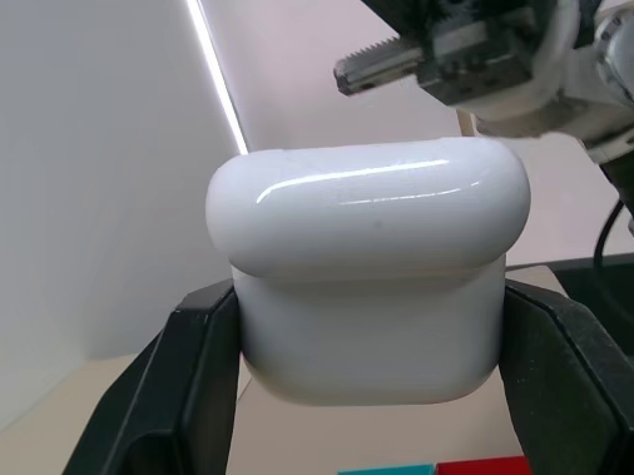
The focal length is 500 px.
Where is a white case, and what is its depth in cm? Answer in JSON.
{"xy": [368, 268], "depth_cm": 7.8}
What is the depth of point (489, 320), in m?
0.086
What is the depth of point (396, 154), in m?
0.076
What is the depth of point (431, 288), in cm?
8.4
